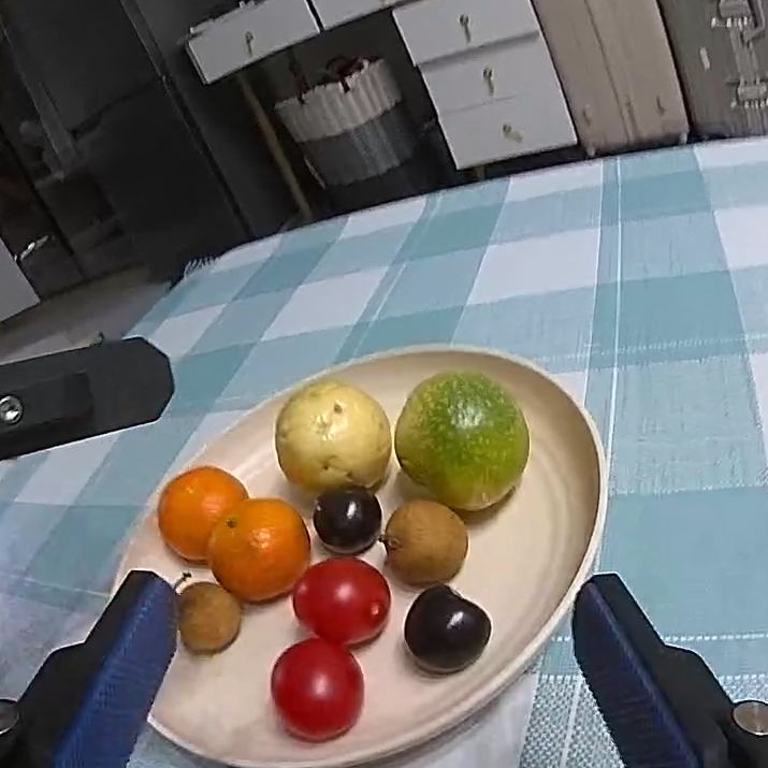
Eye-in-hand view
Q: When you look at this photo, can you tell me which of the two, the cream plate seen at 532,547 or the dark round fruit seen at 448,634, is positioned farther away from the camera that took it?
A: cream plate
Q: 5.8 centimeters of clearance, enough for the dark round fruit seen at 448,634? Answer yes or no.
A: Yes
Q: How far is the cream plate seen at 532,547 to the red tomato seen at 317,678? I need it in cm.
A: 8.5
